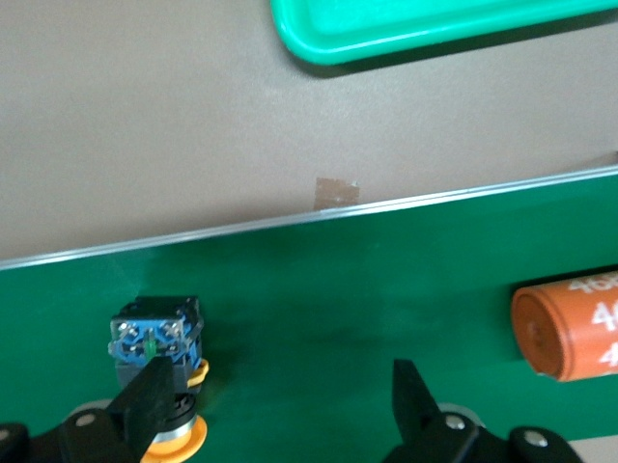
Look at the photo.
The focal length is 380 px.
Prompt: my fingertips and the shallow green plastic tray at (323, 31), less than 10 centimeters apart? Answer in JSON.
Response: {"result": false}

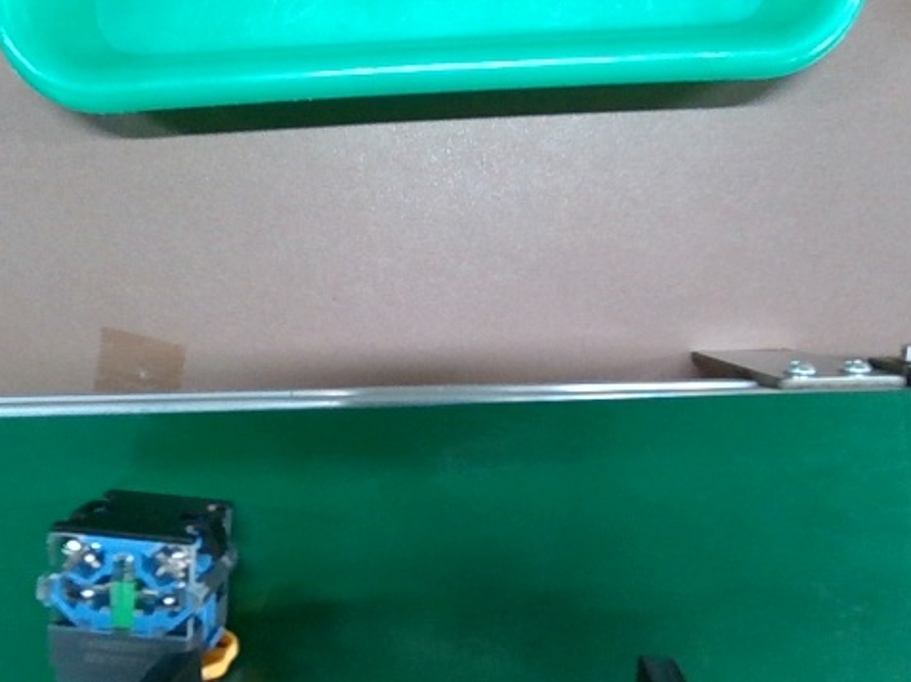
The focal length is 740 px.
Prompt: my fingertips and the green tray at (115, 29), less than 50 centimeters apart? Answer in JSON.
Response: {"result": true}

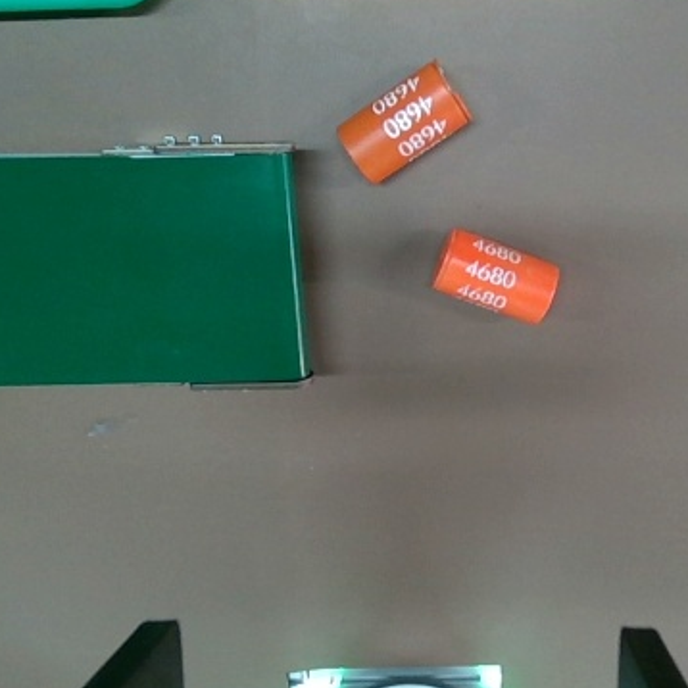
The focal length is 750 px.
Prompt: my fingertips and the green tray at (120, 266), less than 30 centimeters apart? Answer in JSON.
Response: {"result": false}

